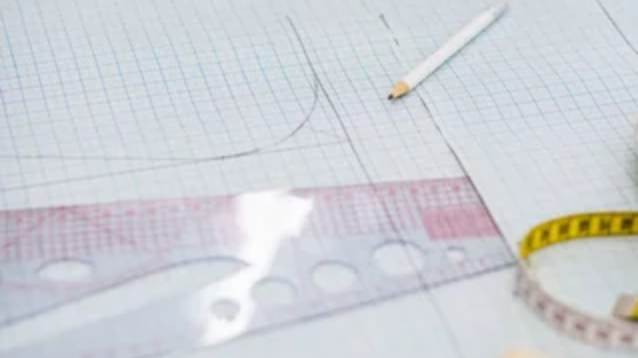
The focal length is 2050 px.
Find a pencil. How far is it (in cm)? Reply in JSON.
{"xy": [447, 51], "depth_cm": 113.9}
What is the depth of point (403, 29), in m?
1.17
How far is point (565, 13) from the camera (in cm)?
119.5
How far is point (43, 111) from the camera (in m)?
1.08
